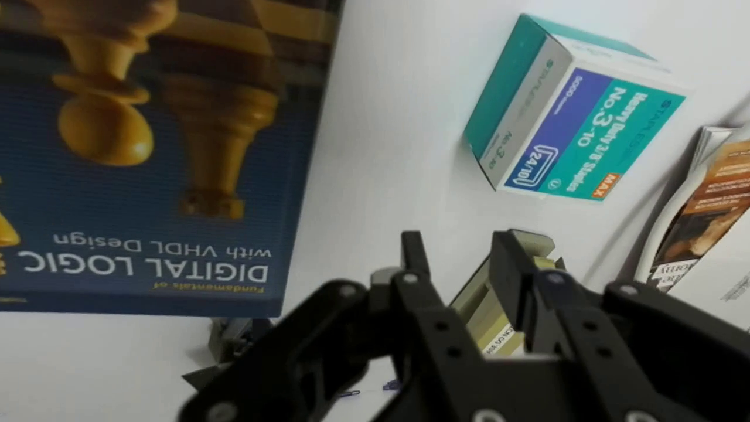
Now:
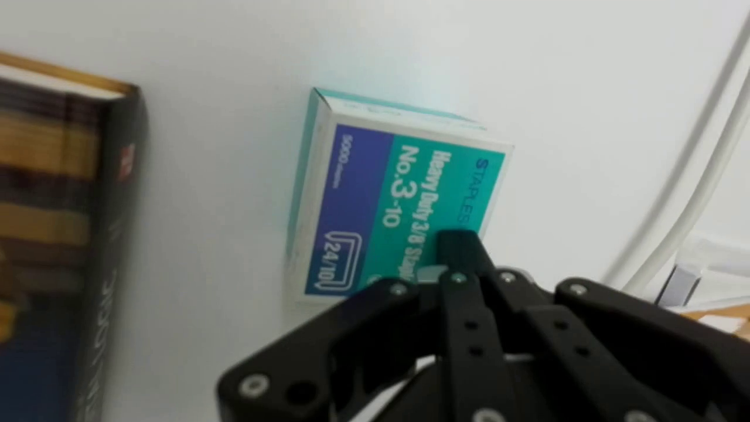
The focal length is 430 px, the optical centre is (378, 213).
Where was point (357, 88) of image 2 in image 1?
out of view
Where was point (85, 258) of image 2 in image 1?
[330, 48]
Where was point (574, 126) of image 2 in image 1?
out of view
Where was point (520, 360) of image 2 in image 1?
on the gripper
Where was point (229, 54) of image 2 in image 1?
out of view
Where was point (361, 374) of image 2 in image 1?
on the gripper
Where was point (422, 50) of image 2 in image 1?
out of view
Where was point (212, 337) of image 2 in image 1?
[388, 137]
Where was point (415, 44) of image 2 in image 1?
out of view
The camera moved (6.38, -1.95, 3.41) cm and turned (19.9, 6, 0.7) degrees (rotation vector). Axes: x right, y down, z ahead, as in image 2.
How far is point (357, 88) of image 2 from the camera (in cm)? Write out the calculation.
Same point in image 1: out of view, so can't triangulate
Depth by eye ≈ 19.1 cm
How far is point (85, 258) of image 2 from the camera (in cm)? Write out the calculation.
Same point in image 1: (330, 48)
Lens distortion: small
With the camera's turn undone = (330, 48) rotated by (-19.9, -6, -0.7) degrees = (287, 204)
Disparity in x = 287 − 85 = 202 px
Pixels from centre = 287 − 378 = -91 px
Depth = (focal length × move right − pixels from centre × move ahead) / disparity = (430 × 6.38 − (-91) × 3.41) / 202 = (2743.4 − (-310.31)) / 202 = 3053.71 / 202 = 15.1 cm
